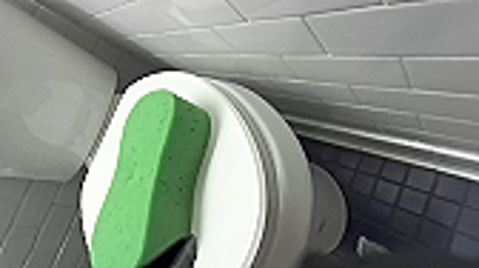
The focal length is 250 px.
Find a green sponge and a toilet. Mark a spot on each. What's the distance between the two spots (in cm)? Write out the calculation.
Green sponge: at (143, 220), depth ≈ 26.6 cm
Toilet: at (269, 212), depth ≈ 26.1 cm
Difference in the image plane ≈ 13.4 cm
Depth difference = 26.6 − 26.1 = 0.5 cm
Total distance = √(difference in the image plane² + depth difference²) = √(13.4² + 0.5²) = 13.4 cm
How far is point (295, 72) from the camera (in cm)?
40.3
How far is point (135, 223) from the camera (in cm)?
27.4
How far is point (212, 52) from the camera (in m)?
0.47
